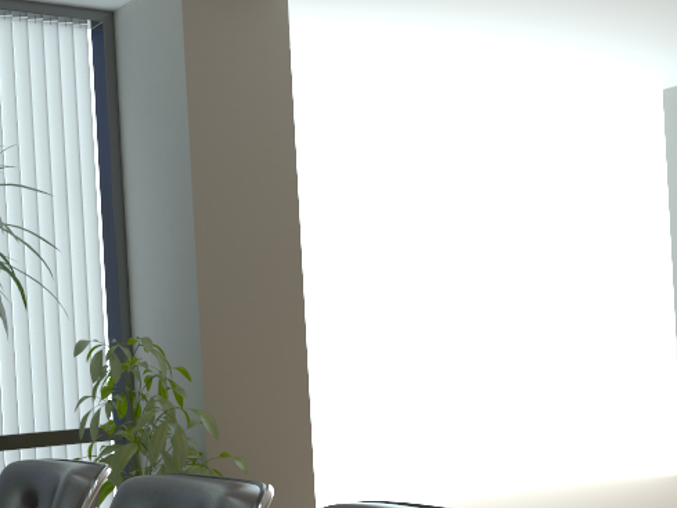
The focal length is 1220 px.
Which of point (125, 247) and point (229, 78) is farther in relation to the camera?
point (125, 247)

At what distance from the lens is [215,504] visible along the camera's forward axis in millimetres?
2371

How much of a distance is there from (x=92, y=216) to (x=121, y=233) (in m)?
0.19

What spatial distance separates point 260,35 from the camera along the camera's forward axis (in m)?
6.42

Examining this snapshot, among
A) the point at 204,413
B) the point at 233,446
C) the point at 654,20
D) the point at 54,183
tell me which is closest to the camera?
the point at 204,413

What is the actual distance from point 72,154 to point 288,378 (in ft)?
5.72

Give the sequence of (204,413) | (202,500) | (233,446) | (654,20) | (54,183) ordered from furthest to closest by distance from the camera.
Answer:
(654,20) > (54,183) > (233,446) > (204,413) > (202,500)

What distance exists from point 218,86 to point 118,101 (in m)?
0.87

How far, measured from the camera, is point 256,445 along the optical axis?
20.3ft

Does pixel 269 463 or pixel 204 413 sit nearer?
pixel 204 413

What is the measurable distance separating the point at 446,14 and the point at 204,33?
164 centimetres

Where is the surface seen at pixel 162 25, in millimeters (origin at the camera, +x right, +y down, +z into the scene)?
(-880, -1147, 6394)

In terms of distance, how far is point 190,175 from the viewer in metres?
6.14

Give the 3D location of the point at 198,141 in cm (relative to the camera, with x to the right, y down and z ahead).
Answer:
(-68, -55, 617)

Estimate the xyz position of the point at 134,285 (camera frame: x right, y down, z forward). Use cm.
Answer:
(-110, 18, 674)

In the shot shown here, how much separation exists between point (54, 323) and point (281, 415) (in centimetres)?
136

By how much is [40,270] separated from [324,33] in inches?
88.5

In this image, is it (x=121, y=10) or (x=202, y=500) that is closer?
(x=202, y=500)

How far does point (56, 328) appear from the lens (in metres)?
6.67

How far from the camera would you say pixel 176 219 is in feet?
20.6

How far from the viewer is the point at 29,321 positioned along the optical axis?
21.8ft

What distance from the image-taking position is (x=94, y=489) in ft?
9.95

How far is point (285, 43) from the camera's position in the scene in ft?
21.3
